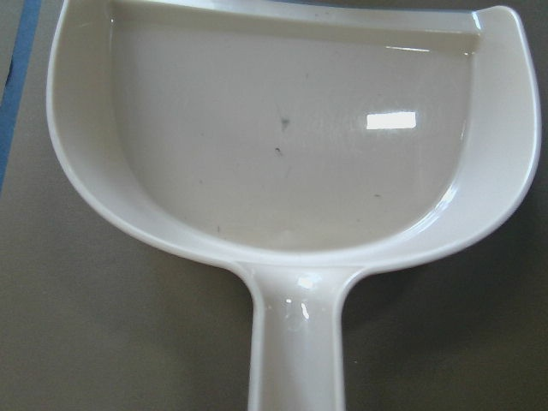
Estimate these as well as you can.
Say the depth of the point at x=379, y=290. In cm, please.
Estimated at 20.3 cm.
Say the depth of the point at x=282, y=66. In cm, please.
Estimated at 22.6 cm.
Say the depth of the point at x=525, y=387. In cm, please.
Estimated at 19.6 cm.
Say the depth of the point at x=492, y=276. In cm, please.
Estimated at 20.8 cm.
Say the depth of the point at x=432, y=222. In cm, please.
Estimated at 20.6 cm.
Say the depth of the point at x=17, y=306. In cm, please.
Estimated at 19.1 cm.
